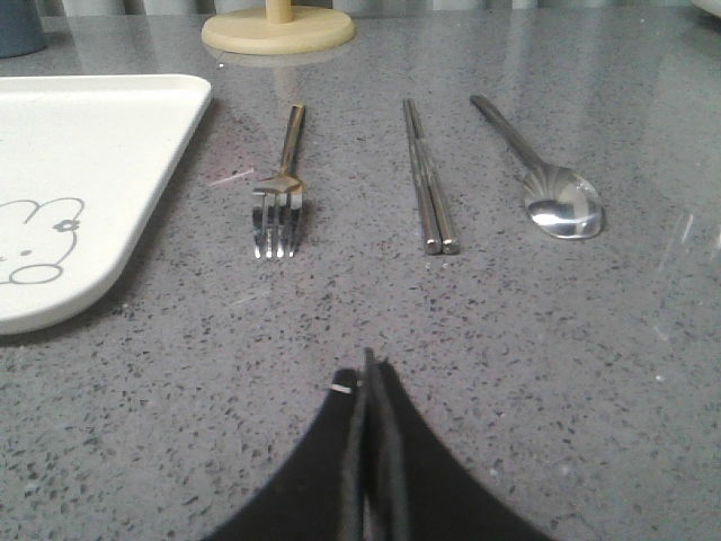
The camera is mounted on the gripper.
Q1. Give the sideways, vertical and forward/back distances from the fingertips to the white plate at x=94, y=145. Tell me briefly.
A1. 162mm to the left, 16mm up and 236mm forward from the fingertips.

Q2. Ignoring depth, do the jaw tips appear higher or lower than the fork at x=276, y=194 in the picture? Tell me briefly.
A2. In the picture, the jaw tips appear lower than the fork at x=276, y=194.

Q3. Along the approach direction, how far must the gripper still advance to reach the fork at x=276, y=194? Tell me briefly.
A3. Approximately 159mm.

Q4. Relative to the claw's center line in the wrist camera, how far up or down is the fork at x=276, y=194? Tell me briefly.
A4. Should be 7mm up.

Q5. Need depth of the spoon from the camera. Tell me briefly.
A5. Its depth is about 271mm.

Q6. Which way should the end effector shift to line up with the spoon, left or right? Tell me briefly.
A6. For the spoon, it's right.

